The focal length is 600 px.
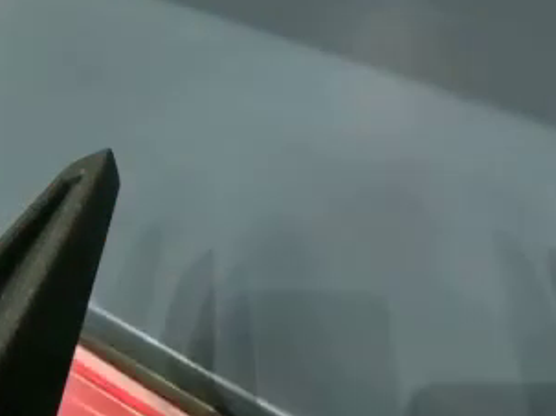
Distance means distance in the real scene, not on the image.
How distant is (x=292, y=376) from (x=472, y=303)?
62 mm

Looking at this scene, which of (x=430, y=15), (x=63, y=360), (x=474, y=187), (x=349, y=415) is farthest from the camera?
(x=430, y=15)

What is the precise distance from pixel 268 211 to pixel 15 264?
5.00 inches

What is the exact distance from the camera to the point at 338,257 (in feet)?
0.66

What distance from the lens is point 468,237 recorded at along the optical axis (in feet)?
0.67

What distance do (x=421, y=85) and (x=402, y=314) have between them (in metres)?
0.11

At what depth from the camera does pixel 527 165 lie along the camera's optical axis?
221mm

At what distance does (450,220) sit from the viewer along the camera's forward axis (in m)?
0.21

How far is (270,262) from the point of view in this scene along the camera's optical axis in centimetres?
20.0

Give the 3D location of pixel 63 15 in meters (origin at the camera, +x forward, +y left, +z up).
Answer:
(0.283, 0.100, 0.091)

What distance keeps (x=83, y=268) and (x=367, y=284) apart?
0.11m

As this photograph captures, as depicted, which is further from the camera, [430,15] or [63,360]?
[430,15]

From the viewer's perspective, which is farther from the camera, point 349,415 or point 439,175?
point 439,175

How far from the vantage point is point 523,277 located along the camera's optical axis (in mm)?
194

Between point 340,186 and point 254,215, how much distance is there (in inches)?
1.32

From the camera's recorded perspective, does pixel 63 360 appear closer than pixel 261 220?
Yes

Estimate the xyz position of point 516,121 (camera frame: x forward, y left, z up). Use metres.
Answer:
(0.234, -0.096, 0.035)

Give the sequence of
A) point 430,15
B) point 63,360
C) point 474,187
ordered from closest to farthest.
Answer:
point 63,360 < point 474,187 < point 430,15

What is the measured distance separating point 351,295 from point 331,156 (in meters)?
0.06

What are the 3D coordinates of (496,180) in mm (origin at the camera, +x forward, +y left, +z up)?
(217, -81, 10)

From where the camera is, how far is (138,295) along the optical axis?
195mm

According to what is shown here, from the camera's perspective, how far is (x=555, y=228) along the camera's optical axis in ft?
0.67

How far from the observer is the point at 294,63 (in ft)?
0.84
